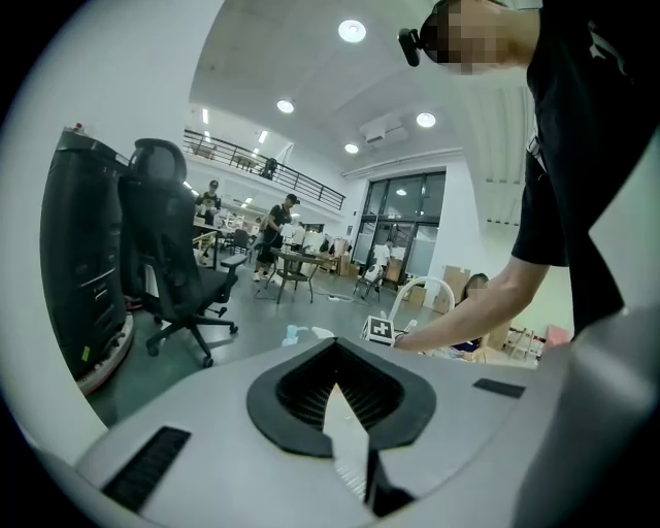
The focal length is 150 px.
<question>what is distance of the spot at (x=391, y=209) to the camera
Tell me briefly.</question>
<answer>Depth: 5.55 meters.</answer>
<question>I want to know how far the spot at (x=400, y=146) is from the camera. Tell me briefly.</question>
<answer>Around 4.65 meters.</answer>
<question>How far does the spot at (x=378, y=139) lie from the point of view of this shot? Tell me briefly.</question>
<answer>Approximately 4.04 meters.</answer>
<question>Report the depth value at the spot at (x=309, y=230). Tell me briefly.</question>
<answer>Estimated at 7.79 meters.</answer>
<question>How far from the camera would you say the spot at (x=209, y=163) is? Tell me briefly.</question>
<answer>I'd say 3.66 meters.</answer>
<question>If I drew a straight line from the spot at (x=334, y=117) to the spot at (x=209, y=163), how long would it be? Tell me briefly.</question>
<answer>I get 4.36 meters.</answer>
